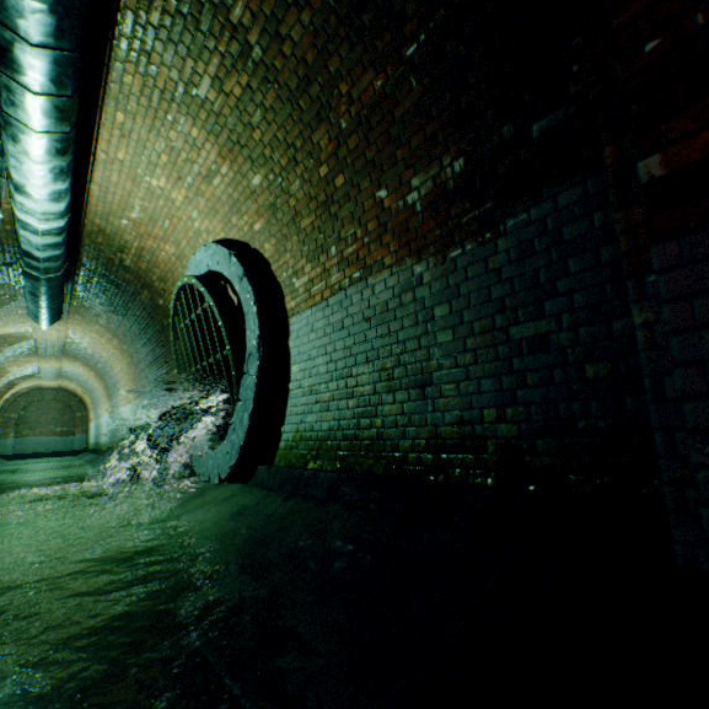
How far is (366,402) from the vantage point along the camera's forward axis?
3324 mm

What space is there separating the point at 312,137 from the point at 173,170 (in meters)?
2.52

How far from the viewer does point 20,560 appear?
389 centimetres

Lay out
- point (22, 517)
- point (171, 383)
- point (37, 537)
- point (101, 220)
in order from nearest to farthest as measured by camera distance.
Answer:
1. point (37, 537)
2. point (22, 517)
3. point (101, 220)
4. point (171, 383)

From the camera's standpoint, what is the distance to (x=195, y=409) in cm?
657

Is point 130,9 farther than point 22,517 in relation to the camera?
No

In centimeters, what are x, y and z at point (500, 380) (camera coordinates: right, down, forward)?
(88, 15, 231)

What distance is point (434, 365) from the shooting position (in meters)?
2.74

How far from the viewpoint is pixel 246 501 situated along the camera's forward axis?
425cm

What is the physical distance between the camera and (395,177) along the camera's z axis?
3107 millimetres

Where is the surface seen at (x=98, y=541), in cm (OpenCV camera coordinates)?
(-284, 209, 447)

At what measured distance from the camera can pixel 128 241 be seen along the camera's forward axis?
286 inches

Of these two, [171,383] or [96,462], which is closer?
[171,383]

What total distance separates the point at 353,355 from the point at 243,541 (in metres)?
1.82

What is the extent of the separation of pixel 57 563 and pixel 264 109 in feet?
15.5

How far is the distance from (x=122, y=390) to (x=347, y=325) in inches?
569

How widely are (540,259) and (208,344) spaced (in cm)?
476

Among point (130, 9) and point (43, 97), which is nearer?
point (43, 97)

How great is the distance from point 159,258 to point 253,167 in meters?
3.71

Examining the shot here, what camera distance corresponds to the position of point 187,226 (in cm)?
603

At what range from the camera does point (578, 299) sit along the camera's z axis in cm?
198

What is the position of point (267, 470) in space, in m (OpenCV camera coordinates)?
(-0.99, 1.33, 4.54)

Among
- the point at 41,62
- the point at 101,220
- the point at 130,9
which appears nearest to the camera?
the point at 41,62
